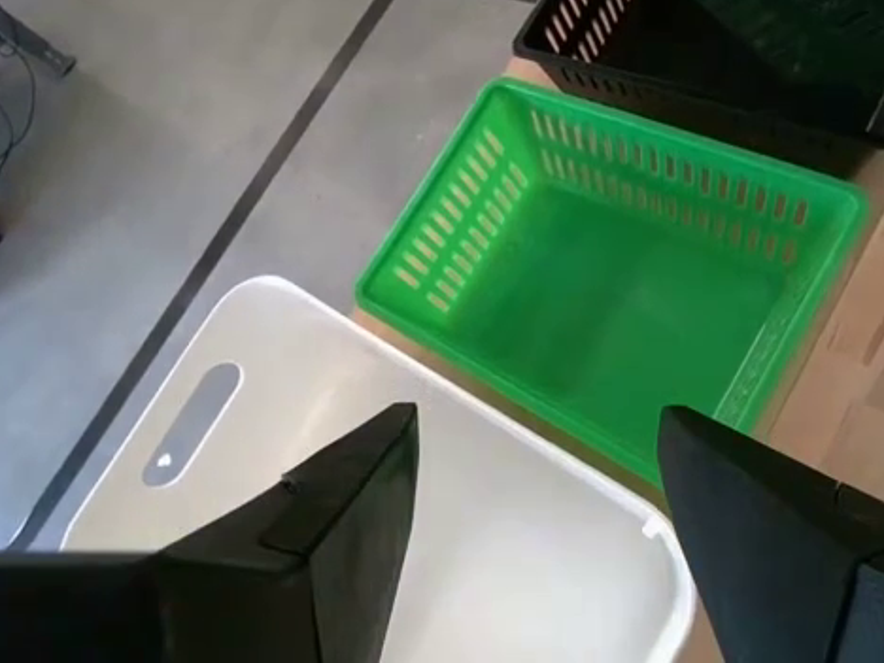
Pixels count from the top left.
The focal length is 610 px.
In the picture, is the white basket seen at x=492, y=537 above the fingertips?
no
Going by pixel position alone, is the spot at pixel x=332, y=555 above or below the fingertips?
below
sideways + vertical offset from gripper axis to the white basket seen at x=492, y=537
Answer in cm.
1.2 left and 11.2 down
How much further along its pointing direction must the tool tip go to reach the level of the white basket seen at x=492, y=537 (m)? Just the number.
0.112
